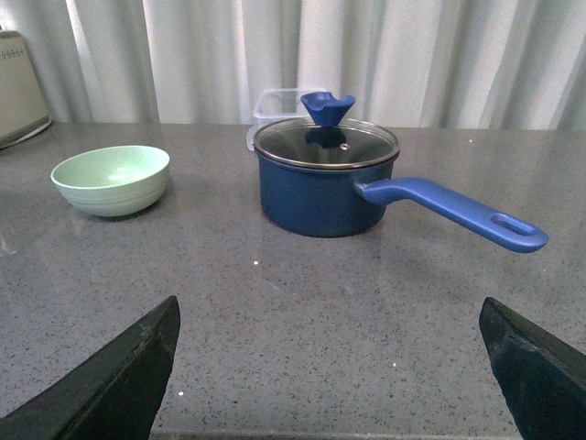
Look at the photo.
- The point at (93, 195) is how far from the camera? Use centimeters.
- The depth is 39.8 cm.
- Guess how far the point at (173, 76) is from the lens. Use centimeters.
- 75.1 cm.
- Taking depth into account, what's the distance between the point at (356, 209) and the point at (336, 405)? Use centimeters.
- Straight line: 20.8 cm.
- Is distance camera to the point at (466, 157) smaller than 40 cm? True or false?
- false
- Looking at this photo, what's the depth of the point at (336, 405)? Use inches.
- The camera is 9.5 in from the point at (336, 405).
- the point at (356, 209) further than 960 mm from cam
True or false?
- false
